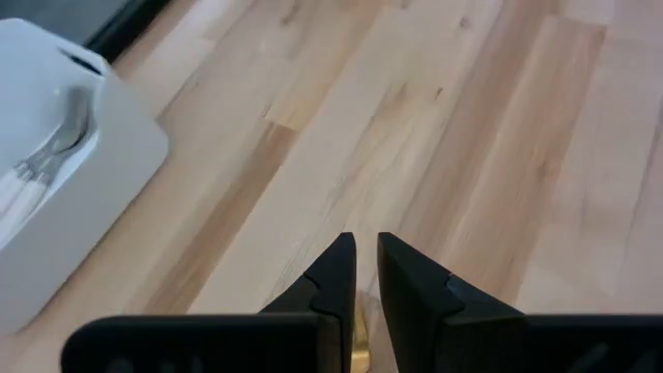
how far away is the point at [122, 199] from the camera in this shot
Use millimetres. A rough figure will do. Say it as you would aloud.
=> Two hundred fifty millimetres.
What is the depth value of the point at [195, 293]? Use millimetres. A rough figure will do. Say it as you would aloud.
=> Two hundred twenty-two millimetres.
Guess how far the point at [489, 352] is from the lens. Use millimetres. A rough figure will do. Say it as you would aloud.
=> Forty-four millimetres.
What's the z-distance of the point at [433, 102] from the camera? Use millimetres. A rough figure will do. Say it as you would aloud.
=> Two hundred fifty-two millimetres.
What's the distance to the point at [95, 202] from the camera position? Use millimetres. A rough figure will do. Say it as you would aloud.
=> Two hundred thirty-one millimetres.
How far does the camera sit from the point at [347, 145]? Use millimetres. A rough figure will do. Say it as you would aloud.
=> Two hundred forty-nine millimetres.
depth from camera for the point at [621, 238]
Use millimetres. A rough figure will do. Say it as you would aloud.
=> One hundred ninety-three millimetres.
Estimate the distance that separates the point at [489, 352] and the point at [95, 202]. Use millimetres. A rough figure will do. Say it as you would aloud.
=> Two hundred sixty-four millimetres.
